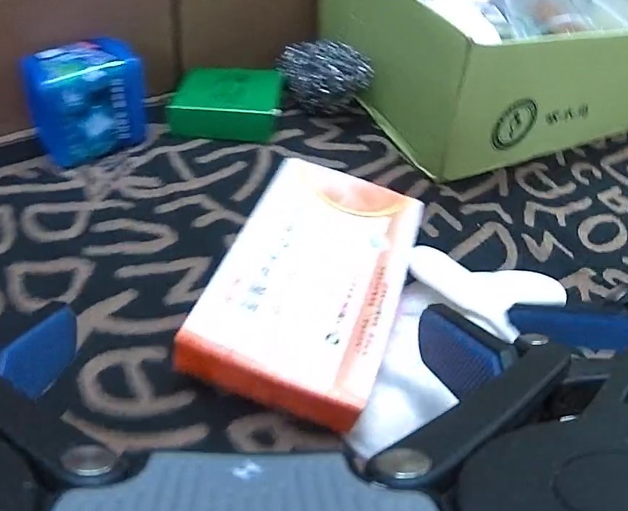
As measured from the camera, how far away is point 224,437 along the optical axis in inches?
7.01

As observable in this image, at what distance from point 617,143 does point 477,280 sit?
8.44 inches

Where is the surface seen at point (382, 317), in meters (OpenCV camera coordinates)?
(0.024, 0.022, 0.191)

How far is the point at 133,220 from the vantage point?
0.24 m

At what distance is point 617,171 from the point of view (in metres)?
0.32

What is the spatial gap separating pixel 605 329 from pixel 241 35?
0.28 meters

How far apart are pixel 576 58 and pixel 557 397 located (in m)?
0.24

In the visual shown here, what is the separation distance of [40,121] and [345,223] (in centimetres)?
17.3

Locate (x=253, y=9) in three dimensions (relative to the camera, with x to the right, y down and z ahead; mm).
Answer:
(-38, -162, 328)

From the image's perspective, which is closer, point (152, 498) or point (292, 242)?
point (152, 498)

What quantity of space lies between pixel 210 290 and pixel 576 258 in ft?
0.61

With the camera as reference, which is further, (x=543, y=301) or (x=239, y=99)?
(x=239, y=99)

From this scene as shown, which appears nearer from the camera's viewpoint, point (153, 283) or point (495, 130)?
point (153, 283)

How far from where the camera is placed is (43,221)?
236mm

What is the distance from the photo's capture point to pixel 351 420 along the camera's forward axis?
6.68 inches

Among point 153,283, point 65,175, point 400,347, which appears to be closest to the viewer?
point 400,347

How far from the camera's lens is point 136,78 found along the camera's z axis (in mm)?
261

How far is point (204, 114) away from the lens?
28.6 centimetres

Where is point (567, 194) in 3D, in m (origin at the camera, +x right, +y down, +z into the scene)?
(0.150, -0.031, 0.291)

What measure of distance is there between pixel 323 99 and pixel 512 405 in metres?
0.25

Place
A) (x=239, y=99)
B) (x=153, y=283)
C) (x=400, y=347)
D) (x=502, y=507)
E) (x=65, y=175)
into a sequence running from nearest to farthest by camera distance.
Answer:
1. (x=502, y=507)
2. (x=400, y=347)
3. (x=153, y=283)
4. (x=65, y=175)
5. (x=239, y=99)

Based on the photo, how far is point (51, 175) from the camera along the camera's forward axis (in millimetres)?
260

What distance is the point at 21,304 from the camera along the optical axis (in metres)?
0.20
